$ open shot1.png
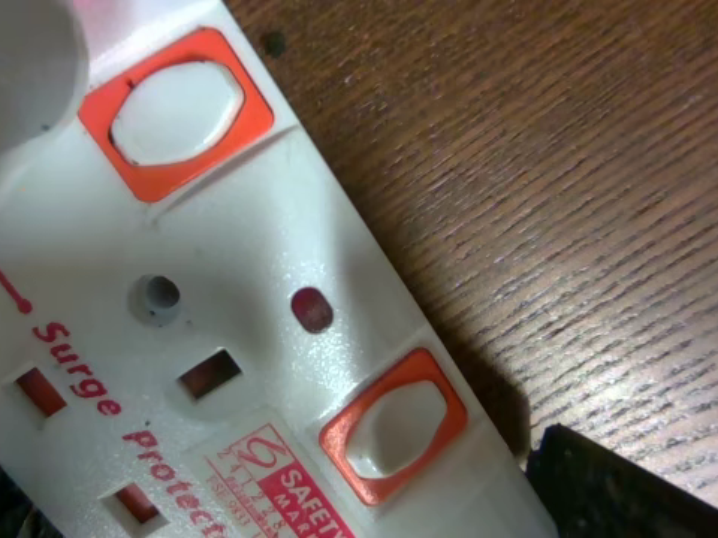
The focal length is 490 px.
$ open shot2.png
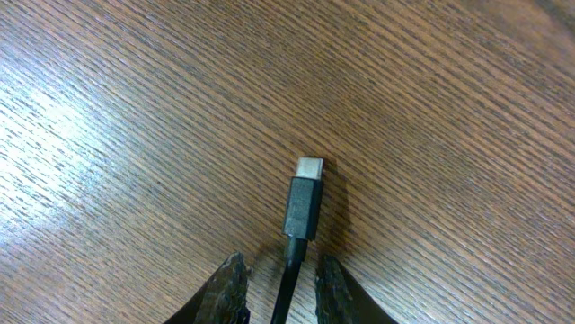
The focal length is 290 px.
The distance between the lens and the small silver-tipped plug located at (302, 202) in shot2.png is 8.8cm.
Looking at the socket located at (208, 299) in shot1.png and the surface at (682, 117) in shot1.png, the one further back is the surface at (682, 117) in shot1.png.
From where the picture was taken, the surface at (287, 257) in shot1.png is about 6.6cm away.
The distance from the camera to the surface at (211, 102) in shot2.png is 9.7cm.
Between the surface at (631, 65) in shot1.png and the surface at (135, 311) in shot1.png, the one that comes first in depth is the surface at (135, 311) in shot1.png.
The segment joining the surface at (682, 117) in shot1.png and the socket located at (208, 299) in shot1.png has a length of 9.1cm.
